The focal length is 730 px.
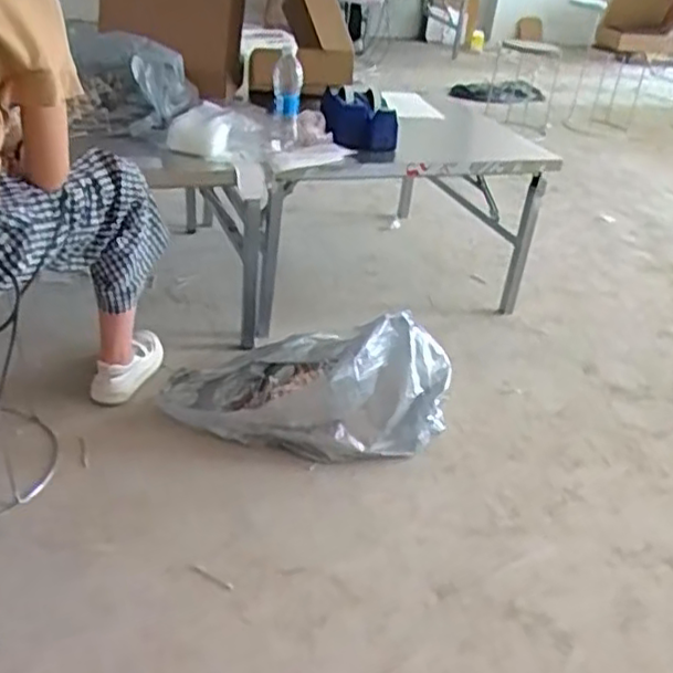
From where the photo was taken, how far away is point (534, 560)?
1310mm

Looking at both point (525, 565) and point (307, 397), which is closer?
point (525, 565)

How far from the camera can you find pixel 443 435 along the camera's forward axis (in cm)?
154.9

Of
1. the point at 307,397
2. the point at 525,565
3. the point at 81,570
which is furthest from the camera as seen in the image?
the point at 307,397

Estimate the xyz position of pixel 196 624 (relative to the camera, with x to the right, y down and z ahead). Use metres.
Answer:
(-0.220, 0.453, 1.125)

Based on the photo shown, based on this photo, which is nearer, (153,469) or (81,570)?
(81,570)

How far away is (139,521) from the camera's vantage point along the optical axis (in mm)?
1268

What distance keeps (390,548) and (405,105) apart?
1.191 m

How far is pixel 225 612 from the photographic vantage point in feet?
3.781

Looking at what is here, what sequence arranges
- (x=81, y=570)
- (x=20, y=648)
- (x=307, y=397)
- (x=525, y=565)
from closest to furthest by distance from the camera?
(x=20, y=648) < (x=81, y=570) < (x=525, y=565) < (x=307, y=397)

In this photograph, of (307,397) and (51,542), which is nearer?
(51,542)

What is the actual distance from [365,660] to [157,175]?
3.249 feet

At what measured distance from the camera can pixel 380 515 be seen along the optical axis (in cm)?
134.8

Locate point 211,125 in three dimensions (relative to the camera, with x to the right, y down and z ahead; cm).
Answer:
(-26.9, -45.4, 156.2)

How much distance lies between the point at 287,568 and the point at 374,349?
461 millimetres

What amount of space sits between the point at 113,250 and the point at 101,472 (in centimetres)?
42.3

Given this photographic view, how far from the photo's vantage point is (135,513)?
1282 millimetres

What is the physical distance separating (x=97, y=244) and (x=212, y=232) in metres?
1.000

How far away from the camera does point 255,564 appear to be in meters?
1.230

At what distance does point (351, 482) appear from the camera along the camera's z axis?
4.622ft

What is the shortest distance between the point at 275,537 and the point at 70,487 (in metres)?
0.393

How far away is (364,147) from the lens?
171.6 cm

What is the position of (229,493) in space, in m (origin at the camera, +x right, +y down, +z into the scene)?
(-0.201, 0.294, 1.350)
